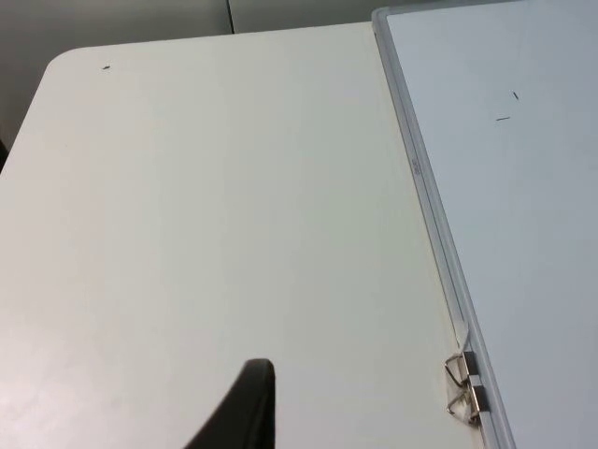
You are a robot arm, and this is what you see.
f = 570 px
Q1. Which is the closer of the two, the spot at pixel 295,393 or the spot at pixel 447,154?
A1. the spot at pixel 295,393

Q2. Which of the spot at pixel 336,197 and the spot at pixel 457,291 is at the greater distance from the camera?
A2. the spot at pixel 336,197

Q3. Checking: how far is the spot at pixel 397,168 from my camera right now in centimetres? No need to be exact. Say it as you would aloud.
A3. fifty-seven centimetres

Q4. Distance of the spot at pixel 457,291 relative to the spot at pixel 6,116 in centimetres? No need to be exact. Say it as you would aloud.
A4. seventy-seven centimetres

